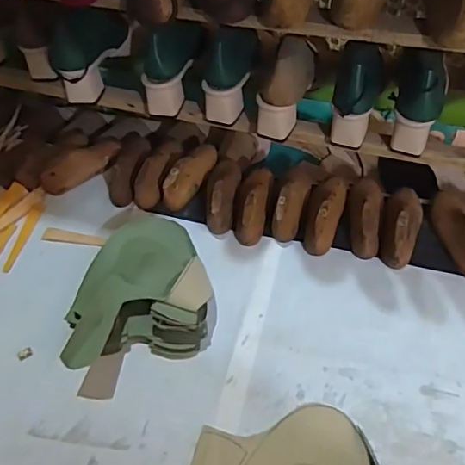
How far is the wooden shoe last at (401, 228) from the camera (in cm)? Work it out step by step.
Endpoints: (407, 188), (395, 269)
Actual size ~ 11.7 cm
Apparent size = sqrt((407 - 395)**2 + (269 - 188)**2) = 82 px
Focal length ~ 500 px
Distance from the camera = focal length * actual size / apparent size = 500 * 11.7 / 82 = 71.3 cm
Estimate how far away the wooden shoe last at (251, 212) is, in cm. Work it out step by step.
Endpoints: (259, 167), (244, 245)
Actual size ~ 11.9 cm
Apparent size = sqrt((259 - 244)**2 + (245 - 167)**2) = 79 px
Distance from the camera = focal length * actual size / apparent size = 500 * 11.9 / 79 = 75.3 cm
